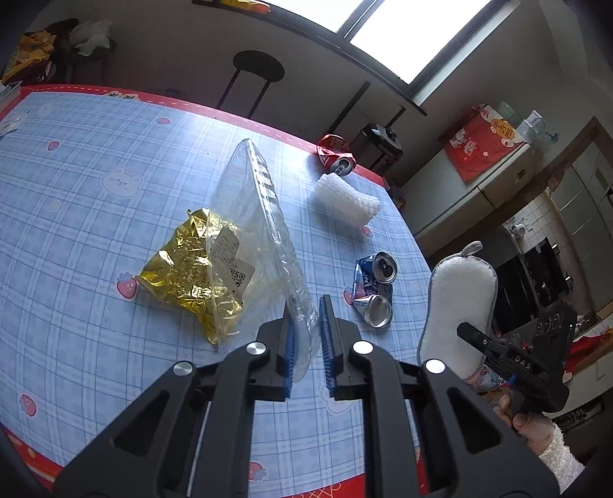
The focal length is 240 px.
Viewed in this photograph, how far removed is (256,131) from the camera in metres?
0.454

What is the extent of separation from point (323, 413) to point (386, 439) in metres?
0.241

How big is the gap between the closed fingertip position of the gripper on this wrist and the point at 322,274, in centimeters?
21.2

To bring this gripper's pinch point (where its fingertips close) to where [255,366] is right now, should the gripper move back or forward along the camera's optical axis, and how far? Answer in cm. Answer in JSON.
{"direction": "back", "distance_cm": 6.0}

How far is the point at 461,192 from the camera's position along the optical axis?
1332mm

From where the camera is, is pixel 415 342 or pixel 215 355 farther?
pixel 415 342

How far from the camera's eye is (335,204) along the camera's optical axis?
1.316 ft

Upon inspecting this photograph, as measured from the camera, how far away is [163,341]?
0.618 ft

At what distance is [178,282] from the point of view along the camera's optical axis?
0.214 metres

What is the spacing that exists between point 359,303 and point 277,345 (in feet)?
0.892

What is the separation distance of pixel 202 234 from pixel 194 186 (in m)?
0.104

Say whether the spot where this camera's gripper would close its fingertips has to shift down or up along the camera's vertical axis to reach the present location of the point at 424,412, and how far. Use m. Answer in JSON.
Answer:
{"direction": "down", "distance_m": 0.017}

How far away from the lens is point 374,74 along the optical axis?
1.057 m

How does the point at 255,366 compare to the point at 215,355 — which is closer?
the point at 255,366

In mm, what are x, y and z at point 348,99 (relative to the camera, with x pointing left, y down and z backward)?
(-247, -880, -1204)

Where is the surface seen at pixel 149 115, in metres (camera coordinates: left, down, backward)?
(0.299, -0.249, -0.323)

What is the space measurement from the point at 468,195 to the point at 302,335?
1.652 metres

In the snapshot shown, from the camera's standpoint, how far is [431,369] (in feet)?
0.208

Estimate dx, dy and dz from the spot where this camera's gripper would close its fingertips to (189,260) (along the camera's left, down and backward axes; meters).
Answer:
(0.124, -0.019, -0.096)

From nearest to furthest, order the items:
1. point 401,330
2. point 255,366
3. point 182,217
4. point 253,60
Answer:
point 255,366
point 182,217
point 401,330
point 253,60

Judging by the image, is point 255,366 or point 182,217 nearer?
point 255,366

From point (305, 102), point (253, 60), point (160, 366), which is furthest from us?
point (305, 102)

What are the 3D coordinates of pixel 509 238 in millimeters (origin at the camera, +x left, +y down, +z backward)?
(-2752, -102, -2333)

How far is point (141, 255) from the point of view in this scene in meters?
0.218

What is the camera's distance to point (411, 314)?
396 mm

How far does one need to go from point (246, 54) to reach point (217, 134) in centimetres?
72.2

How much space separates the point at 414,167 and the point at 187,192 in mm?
1936
